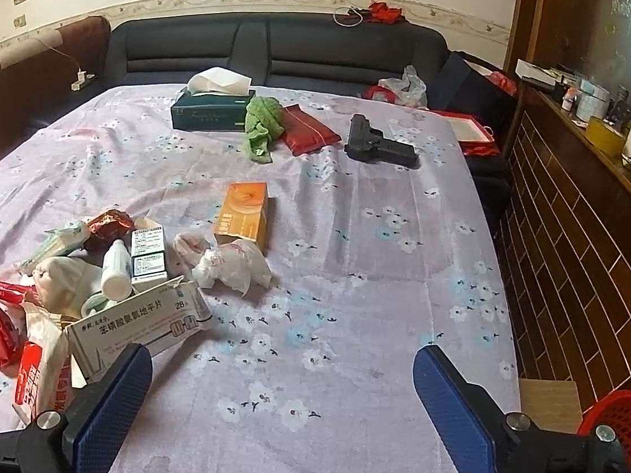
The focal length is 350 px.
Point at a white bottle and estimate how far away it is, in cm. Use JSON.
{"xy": [117, 268], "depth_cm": 29.1}
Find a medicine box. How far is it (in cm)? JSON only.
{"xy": [142, 326], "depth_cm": 24.8}
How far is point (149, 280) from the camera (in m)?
0.29
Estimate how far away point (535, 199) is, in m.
0.79
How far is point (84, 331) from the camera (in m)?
0.21
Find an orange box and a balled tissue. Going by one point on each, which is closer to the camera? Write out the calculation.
Orange box: at (245, 213), depth ≈ 38.1 cm
Balled tissue: at (233, 268), depth ≈ 30.5 cm
Depths: 30.5 < 38.1
Closer: balled tissue
